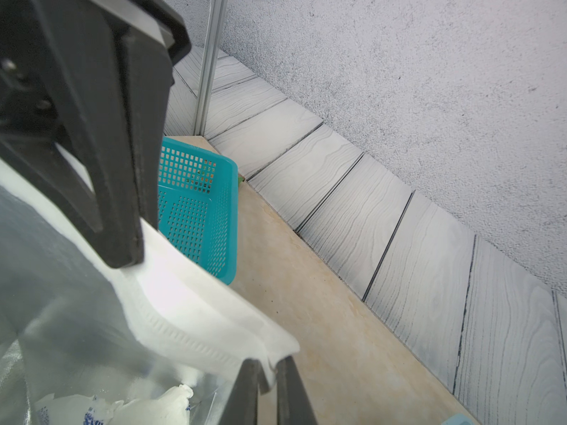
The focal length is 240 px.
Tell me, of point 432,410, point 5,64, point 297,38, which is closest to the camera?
point 5,64

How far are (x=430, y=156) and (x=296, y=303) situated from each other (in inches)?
14.03

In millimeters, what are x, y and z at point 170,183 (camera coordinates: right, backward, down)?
(-268, -547, -63)

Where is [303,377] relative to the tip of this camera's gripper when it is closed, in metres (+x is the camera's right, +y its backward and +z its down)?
(0.038, -0.277, 0.187)

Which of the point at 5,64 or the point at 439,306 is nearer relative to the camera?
the point at 5,64

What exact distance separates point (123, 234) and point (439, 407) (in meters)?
0.577

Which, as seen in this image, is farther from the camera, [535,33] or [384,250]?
[384,250]

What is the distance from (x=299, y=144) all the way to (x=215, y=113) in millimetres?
323

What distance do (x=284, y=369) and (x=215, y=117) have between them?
77.8 cm

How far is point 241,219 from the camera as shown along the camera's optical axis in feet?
1.891

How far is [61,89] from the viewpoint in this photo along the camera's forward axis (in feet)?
0.213

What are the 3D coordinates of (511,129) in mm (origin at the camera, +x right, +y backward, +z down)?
(338, -394, -115)

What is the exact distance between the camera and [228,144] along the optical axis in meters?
0.732

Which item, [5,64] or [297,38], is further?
[297,38]

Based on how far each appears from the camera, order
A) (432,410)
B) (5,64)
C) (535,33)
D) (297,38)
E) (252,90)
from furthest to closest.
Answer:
(252,90) > (297,38) > (432,410) > (535,33) > (5,64)

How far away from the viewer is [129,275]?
0.288ft

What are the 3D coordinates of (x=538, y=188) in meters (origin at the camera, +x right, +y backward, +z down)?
(0.378, -0.392, -0.033)

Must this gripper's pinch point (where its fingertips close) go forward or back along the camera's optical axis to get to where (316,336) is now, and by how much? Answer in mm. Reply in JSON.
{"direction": "forward", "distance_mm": 338}

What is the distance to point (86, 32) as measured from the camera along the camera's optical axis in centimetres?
6.5

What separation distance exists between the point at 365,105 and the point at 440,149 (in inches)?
6.36

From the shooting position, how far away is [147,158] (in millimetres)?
85

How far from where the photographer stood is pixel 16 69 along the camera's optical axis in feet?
0.219

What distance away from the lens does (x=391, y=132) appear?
49.6 centimetres

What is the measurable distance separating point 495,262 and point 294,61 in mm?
552

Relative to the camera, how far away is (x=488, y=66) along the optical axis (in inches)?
15.41

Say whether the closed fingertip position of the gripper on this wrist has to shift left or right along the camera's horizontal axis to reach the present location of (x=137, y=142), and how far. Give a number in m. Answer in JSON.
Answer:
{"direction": "left", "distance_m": 0.044}

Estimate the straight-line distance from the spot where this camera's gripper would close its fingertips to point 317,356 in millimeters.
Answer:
363
